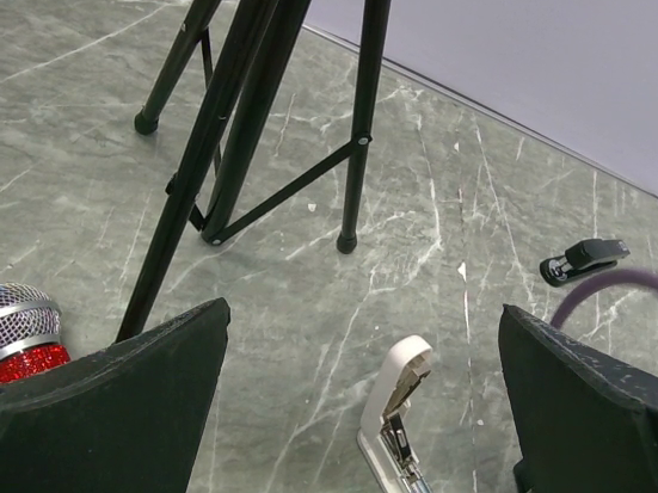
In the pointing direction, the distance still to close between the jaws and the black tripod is 12.1 centimeters.
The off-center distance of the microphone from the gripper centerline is 19.5 centimeters to the left.
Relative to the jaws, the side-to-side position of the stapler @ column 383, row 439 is 0.8 centimeters to the right.
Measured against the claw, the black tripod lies left.
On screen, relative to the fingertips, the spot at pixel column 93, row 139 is higher.
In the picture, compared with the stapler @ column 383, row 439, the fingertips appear higher.
